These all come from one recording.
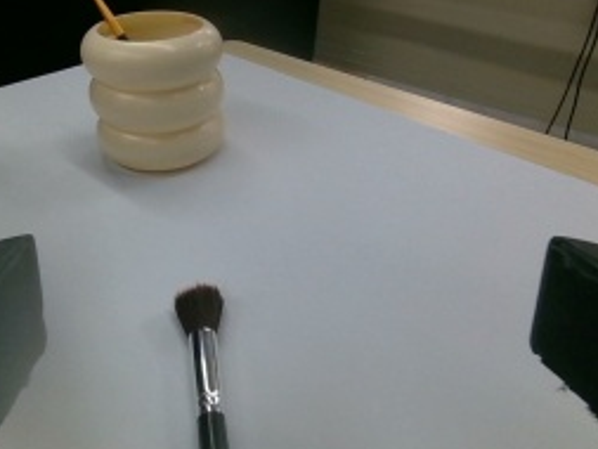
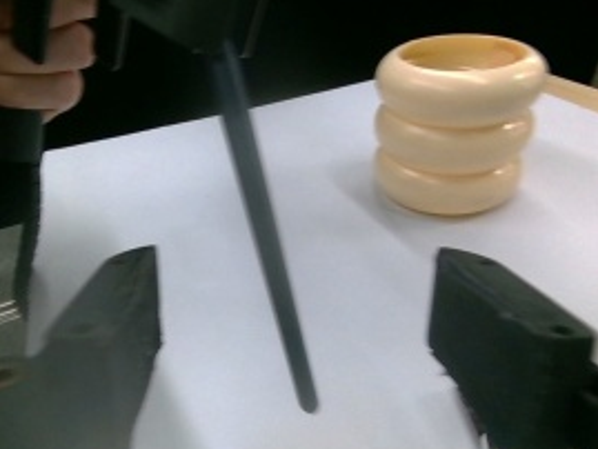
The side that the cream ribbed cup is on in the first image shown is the left.
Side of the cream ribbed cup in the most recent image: right.
